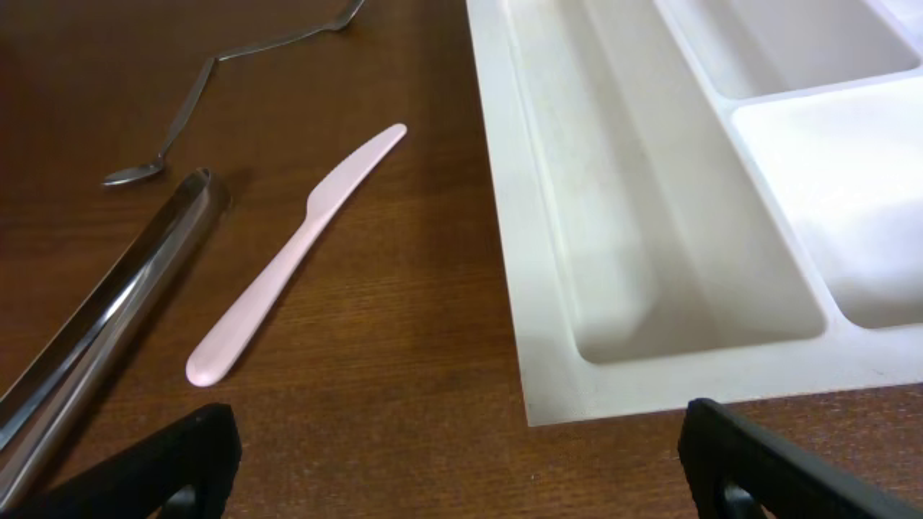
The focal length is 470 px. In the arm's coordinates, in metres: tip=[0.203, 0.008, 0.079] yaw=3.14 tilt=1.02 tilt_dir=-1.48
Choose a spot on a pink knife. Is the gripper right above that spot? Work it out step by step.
Pink knife: pixel (222, 345)
Spot straight below the gripper: (500, 484)
Error right in the picture ≈ -0.128 m
Error up in the picture ≈ 0.060 m
Picture right, in the arm's axes = (cos(yaw), sin(yaw)) = (cos(3.14), sin(3.14)) = (-1.000, 0.002)
Picture up, in the arm's axes = (-sin(yaw), cos(yaw)) = (-0.002, -1.000)
Move = error right × picture right + error up × picture up = -0.128 × (-1.000, 0.002) + 0.060 × (-0.002, -1.000) = (0.128, -0.060) m
Target = tip + move = (0.203, 0.008) + (0.128, -0.060) = (0.331, -0.052) m
Length of the move = √(0.128² + (-0.060)²) = 0.141 m
Lined up (within 0.02 m)? 0.141 ≥ 0.02, so no
